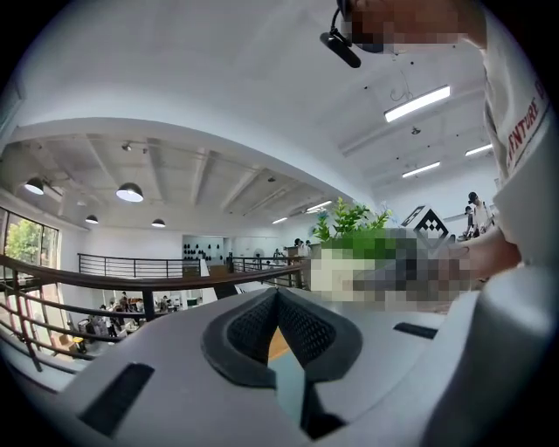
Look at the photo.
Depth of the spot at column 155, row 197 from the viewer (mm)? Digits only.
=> 4123
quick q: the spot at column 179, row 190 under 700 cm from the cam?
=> yes
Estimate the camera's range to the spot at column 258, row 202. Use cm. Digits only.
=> 595.1
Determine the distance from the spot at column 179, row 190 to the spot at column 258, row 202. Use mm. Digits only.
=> 3410
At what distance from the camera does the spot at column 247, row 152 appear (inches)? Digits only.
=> 48.8
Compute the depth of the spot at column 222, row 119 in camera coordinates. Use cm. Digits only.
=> 105.7
